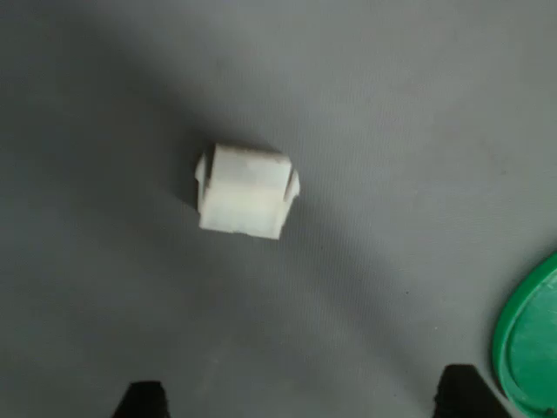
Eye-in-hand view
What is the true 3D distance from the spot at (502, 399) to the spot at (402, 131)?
12 cm

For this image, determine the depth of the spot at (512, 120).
17 cm

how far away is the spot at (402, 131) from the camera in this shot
17 cm

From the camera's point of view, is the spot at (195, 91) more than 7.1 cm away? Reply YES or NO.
YES

